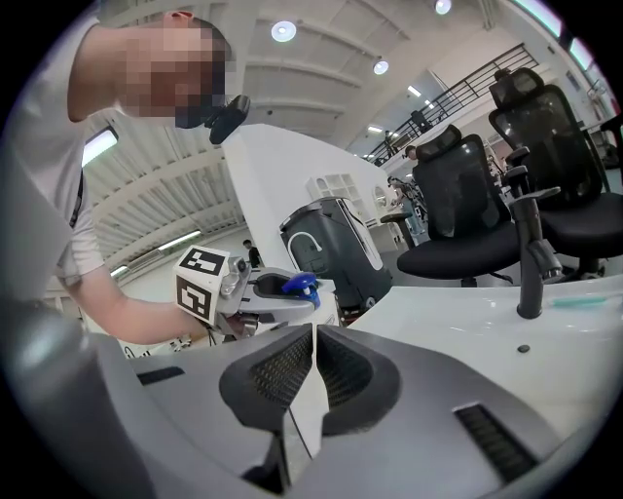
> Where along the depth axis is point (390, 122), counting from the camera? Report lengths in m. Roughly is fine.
It's about 4.4 meters away.
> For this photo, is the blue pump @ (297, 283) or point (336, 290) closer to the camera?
The blue pump @ (297, 283), I think.
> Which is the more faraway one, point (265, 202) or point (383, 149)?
I think point (383, 149).
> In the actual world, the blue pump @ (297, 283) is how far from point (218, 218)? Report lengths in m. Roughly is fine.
Around 4.3 meters.
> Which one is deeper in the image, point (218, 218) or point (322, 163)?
The farther one is point (218, 218).
